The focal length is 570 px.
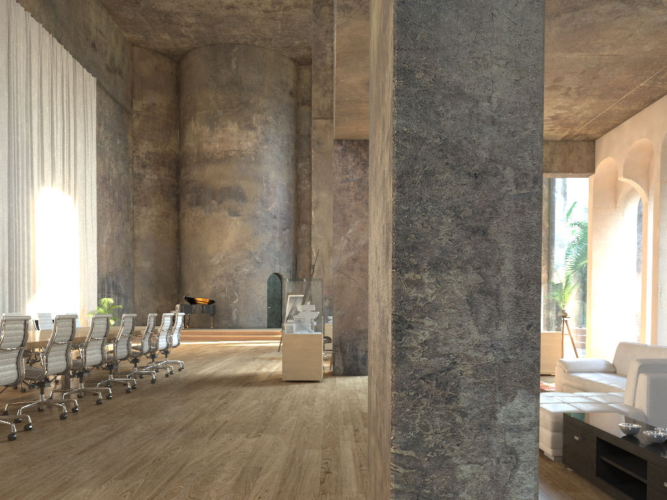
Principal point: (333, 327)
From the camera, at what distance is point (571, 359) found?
22.0 ft

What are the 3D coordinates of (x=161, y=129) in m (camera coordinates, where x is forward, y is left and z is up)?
(23.51, 7.08, 8.12)

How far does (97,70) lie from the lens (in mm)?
19359

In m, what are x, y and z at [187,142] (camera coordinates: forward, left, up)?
(23.42, 5.98, 7.58)

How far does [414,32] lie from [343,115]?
6823 mm

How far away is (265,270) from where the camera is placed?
23.1 m

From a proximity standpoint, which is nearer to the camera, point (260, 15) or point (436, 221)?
point (436, 221)

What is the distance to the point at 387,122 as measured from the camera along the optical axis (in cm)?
184

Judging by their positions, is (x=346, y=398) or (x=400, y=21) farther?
(x=346, y=398)

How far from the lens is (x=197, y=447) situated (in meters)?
4.46

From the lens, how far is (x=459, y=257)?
5.58 feet

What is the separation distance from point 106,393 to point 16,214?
907 cm

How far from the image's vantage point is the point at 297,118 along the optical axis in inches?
964

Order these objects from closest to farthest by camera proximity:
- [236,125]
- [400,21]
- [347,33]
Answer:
[400,21] → [347,33] → [236,125]

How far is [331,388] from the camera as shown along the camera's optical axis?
782 cm

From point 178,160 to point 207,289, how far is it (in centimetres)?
599

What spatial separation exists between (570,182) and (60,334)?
40.5 meters

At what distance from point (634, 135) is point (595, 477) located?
21.3 feet

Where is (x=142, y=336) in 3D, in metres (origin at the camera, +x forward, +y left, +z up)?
(8.22, 2.74, -0.14)

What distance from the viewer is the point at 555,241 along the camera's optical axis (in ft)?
85.8

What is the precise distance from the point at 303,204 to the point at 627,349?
770 inches

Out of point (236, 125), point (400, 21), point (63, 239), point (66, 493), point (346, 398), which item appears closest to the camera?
point (400, 21)

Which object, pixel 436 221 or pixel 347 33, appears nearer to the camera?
pixel 436 221
